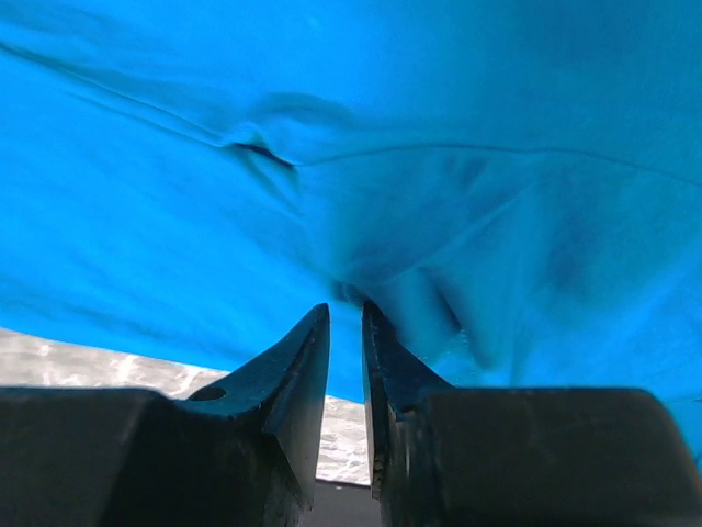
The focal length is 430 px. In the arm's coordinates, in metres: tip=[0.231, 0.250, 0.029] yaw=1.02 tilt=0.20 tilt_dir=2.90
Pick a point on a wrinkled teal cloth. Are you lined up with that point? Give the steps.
Wrinkled teal cloth: pixel (484, 165)
Spot straight below the gripper: (347, 291)
Offset right in the picture ≈ 0.039 m
Offset up in the picture ≈ 0.052 m
Picture right, in the arm's axes = (cos(yaw), sin(yaw)) = (cos(1.02), sin(1.02)) = (0.523, 0.852)
Picture up, in the arm's axes = (-sin(yaw), cos(yaw)) = (-0.852, 0.523)
Move = offset right × picture right + offset up × picture up = 0.039 × (0.523, 0.852) + 0.052 × (-0.852, 0.523) = (-0.024, 0.060) m
Goal = tip + move = (0.231, 0.250) + (-0.024, 0.060) = (0.207, 0.310) m
Length of the move = √((-0.024)² + 0.060²) = 0.065 m
Lined up (within 0.02 m)? 0.065 ≥ 0.02, so no
